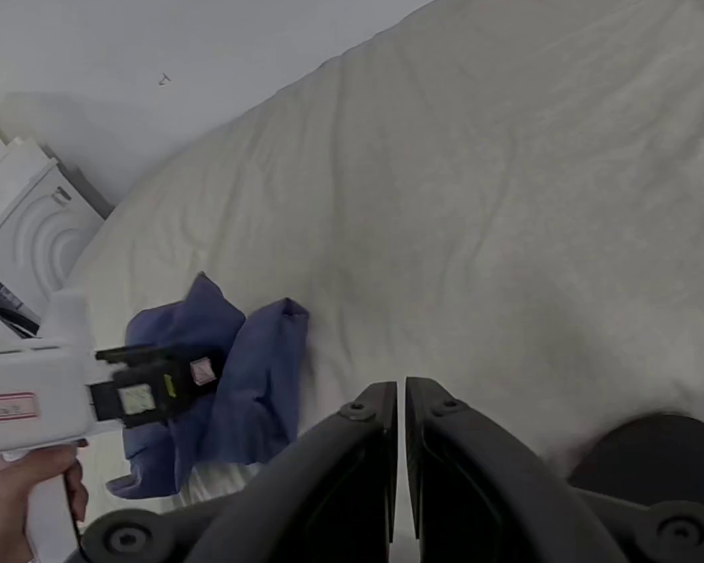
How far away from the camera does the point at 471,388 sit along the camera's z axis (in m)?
0.23

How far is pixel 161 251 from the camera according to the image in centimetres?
66.7

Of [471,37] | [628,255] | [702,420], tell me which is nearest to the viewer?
[702,420]

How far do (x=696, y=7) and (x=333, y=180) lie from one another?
0.59 metres

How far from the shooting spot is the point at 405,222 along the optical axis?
0.36 meters

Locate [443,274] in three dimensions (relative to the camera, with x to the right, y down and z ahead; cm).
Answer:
(7.4, -0.5, 30.1)

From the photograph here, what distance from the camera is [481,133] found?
37.9 cm

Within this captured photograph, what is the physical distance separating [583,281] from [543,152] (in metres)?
0.15

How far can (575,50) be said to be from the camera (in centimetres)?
37.5

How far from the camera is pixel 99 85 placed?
1.13 meters

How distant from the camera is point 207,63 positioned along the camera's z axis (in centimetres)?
110.8

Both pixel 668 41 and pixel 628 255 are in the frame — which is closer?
pixel 628 255

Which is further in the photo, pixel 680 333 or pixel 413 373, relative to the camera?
pixel 413 373

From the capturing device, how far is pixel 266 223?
0.51m

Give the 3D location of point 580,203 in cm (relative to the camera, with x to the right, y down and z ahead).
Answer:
(18.1, -5.8, 26.0)

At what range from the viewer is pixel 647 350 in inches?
7.01

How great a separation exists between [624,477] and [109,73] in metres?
1.66

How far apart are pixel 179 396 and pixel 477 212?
0.960 ft

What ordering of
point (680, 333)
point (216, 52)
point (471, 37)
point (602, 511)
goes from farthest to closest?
1. point (216, 52)
2. point (471, 37)
3. point (680, 333)
4. point (602, 511)

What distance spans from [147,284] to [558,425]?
2.082 ft

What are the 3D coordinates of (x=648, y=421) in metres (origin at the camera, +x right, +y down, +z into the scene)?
(0.158, 0.087, 0.161)

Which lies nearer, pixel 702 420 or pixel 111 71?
pixel 702 420

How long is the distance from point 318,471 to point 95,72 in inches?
63.78
